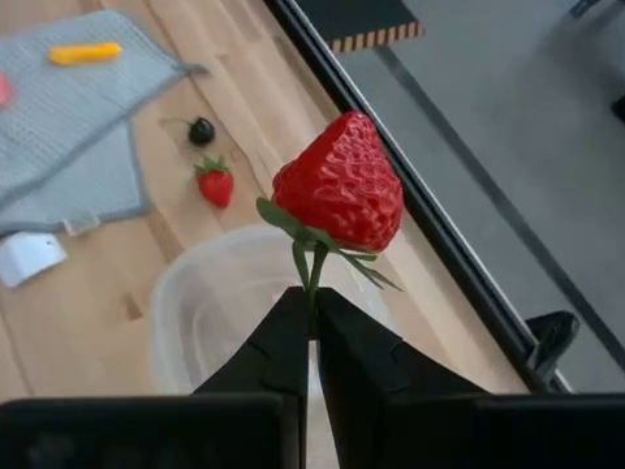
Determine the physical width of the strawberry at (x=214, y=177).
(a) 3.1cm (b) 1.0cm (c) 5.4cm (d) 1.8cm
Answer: a
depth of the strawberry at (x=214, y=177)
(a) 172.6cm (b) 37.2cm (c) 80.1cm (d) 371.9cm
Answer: b
